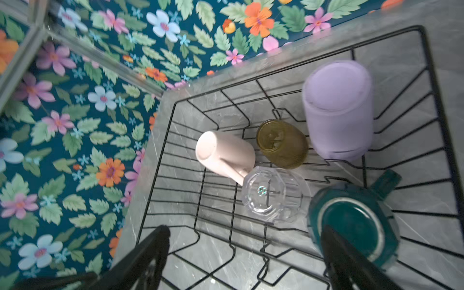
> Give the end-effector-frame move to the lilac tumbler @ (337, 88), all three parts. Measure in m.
right by 0.093 m; up by 0.058 m; forward by 0.099 m
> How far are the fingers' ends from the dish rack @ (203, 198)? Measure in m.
roughly 0.357 m
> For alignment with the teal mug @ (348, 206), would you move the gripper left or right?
right
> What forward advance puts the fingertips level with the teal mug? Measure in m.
roughly 0.038 m
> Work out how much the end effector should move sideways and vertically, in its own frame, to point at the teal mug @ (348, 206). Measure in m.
right by 0.093 m; down by 0.024 m
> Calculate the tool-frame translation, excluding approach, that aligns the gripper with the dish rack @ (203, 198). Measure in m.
left by 0.098 m; down by 0.232 m
